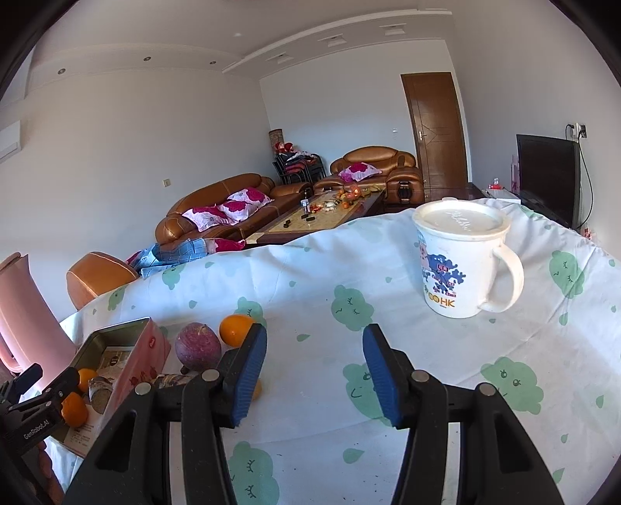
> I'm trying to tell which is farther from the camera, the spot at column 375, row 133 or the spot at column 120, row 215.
spot at column 375, row 133
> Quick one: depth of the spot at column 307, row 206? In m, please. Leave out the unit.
1.85
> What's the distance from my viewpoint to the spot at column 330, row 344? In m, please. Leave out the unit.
0.22
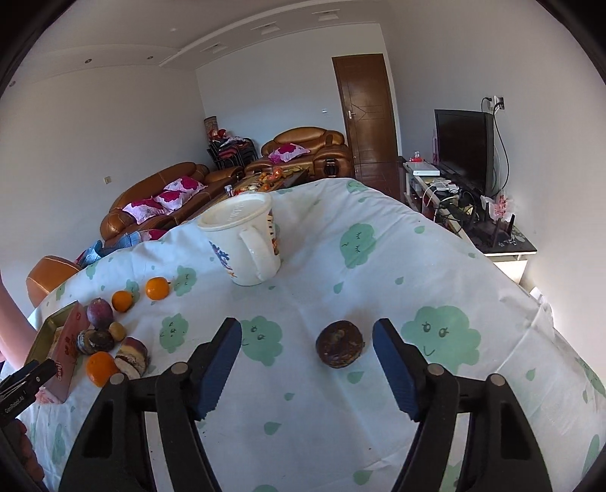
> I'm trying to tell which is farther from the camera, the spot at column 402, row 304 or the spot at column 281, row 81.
spot at column 281, row 81
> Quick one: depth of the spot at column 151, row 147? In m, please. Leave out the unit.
2.59
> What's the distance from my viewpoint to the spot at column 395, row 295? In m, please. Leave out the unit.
0.19
